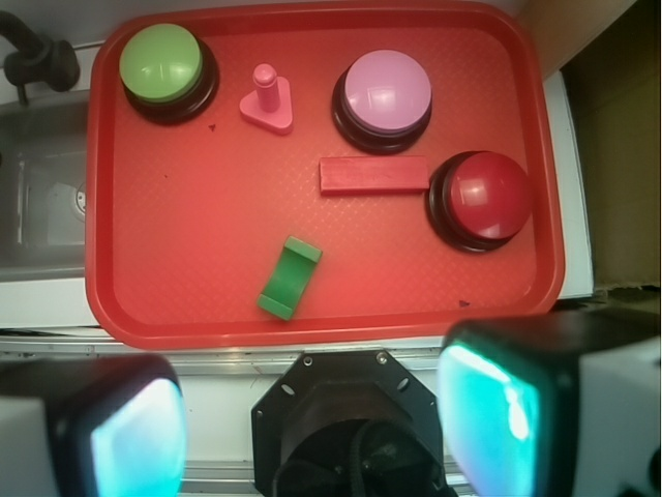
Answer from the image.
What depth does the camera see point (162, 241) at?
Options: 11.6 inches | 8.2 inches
11.6 inches
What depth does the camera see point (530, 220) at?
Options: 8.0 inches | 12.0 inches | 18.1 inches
12.0 inches
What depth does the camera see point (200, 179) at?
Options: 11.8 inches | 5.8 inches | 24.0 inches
11.8 inches
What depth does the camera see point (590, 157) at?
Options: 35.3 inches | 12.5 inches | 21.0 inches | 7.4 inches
12.5 inches
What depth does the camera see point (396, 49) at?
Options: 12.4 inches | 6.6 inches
12.4 inches
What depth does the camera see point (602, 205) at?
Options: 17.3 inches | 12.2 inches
12.2 inches
